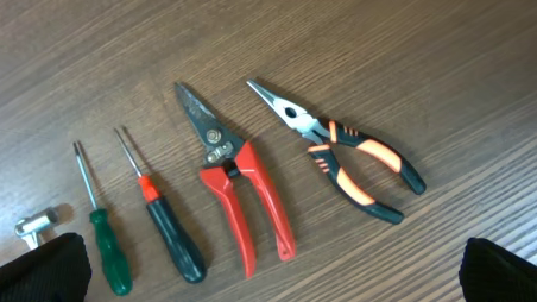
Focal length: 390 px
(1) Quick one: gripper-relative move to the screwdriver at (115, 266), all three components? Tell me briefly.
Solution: It's 13.1 cm to the left, 17.5 cm down and 16.1 cm forward.
